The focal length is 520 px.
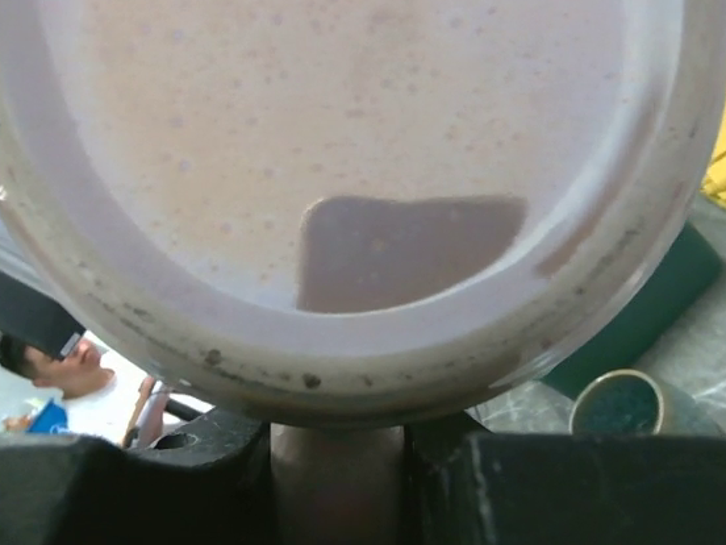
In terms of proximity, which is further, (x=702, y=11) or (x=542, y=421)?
(x=542, y=421)

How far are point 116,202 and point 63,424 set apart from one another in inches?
114.29

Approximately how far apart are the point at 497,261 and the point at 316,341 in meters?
0.027

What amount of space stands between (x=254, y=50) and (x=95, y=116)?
25mm

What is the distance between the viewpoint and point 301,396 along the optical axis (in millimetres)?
67

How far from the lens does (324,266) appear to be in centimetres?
7.1

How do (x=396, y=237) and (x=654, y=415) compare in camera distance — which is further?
(x=654, y=415)

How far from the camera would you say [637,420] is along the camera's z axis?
47.3 centimetres

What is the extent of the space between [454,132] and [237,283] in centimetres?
3.8

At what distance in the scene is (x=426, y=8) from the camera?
0.078 meters

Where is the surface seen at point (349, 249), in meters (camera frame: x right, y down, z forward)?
(-0.002, -0.003, 0.072)

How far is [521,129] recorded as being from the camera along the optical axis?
74mm

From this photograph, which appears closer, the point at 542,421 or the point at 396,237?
the point at 396,237

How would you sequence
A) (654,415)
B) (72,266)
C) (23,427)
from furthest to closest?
(23,427), (654,415), (72,266)

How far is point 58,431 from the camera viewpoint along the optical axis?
8.022ft

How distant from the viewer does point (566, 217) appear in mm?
70

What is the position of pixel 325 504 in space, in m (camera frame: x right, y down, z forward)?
(-0.006, 0.039, 0.085)

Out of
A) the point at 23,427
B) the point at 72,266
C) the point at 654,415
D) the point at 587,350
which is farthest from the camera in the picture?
the point at 23,427

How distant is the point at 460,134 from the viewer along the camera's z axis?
0.075 m

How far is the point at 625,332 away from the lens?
529 millimetres

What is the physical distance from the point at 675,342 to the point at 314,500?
552 millimetres

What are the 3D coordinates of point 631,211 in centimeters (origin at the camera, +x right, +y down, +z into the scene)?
(3.5, -0.8, 6.7)

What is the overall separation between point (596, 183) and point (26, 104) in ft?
0.257
